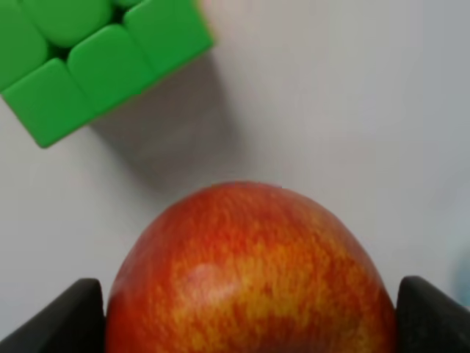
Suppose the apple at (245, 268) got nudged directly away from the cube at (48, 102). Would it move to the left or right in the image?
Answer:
right
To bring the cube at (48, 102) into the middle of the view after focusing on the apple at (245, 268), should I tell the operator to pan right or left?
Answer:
left
